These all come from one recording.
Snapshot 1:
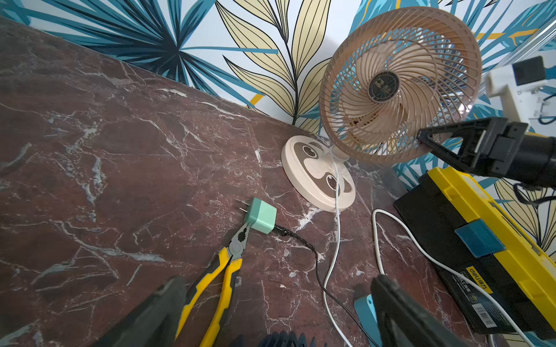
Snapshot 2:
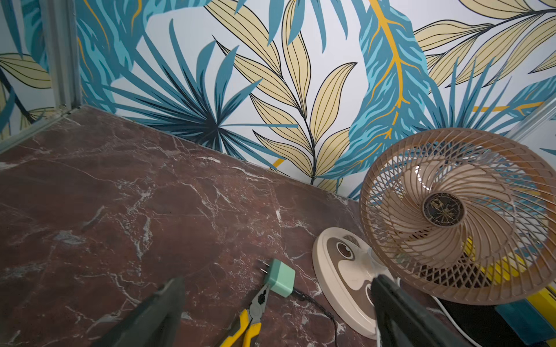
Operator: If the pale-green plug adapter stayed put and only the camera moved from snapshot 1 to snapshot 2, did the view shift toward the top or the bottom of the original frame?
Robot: the top
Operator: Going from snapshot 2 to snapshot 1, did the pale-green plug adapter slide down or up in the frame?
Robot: up
